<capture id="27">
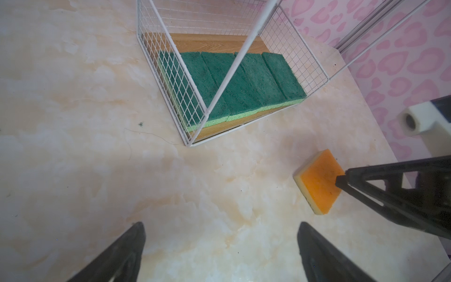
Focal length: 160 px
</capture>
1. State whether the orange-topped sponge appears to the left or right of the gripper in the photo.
Right
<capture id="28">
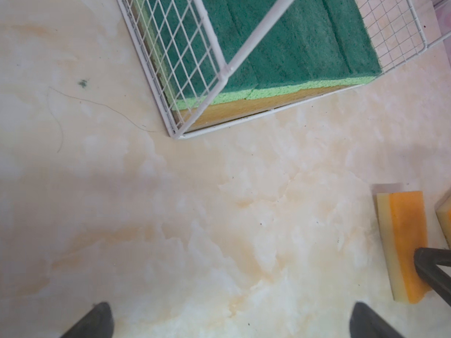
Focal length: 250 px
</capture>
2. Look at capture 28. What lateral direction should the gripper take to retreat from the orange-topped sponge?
Left
